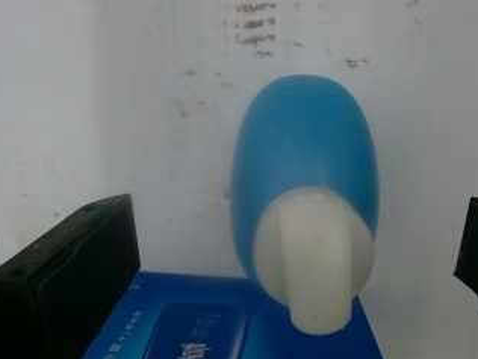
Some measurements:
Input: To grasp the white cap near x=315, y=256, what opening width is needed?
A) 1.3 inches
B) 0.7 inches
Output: A
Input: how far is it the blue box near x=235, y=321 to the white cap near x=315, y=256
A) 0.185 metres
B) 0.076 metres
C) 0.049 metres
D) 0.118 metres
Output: A
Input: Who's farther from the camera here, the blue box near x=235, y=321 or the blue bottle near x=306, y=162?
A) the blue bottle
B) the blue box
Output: B
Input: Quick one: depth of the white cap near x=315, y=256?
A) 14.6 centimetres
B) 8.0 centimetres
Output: B
